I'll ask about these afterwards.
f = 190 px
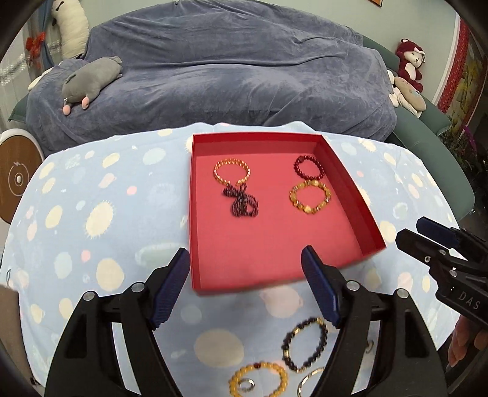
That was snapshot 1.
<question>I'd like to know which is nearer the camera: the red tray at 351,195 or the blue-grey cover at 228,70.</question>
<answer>red tray</answer>
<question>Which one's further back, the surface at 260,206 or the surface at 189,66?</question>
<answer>surface at 189,66</answer>
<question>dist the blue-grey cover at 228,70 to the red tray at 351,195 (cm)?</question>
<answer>84.7</answer>
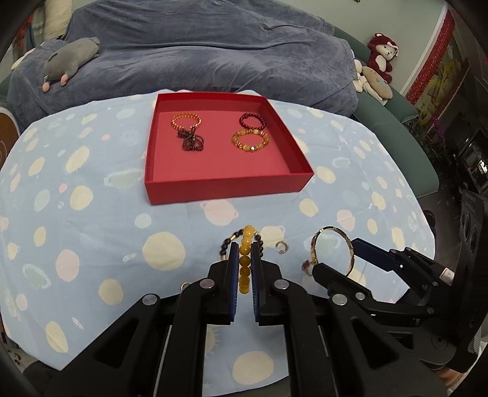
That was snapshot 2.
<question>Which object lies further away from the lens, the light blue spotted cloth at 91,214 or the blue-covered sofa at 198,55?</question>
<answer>blue-covered sofa</answer>
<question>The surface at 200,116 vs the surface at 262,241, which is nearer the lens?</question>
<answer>surface at 262,241</answer>
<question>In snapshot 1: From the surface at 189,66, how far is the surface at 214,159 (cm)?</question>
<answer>87.6</answer>
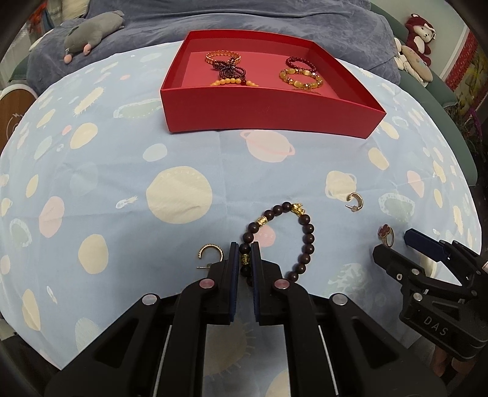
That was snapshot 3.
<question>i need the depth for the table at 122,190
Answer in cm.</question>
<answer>13.5</answer>
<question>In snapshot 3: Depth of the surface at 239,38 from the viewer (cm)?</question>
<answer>24.9</answer>
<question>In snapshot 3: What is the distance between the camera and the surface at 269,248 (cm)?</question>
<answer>13.0</answer>
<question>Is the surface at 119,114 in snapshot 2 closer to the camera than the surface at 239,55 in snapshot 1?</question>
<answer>yes</answer>
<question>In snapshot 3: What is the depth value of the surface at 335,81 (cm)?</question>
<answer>23.6</answer>
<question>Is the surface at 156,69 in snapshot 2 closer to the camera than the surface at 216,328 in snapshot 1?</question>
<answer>no</answer>
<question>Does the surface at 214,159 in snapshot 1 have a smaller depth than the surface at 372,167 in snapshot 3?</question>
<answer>no</answer>
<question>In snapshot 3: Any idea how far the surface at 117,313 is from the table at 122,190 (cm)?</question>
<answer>10.1</answer>
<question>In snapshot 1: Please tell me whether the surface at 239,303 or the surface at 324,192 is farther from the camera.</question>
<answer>surface at 324,192</answer>
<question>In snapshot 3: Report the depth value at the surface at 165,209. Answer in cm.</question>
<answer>13.3</answer>
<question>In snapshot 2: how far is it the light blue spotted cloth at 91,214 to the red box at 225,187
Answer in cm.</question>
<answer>20.2</answer>
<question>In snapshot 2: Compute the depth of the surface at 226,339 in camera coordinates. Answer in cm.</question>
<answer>16.8</answer>
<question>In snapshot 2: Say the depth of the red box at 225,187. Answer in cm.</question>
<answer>24.5</answer>
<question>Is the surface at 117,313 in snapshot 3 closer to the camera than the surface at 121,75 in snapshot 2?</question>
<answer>yes</answer>
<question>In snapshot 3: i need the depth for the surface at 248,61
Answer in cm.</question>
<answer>25.6</answer>
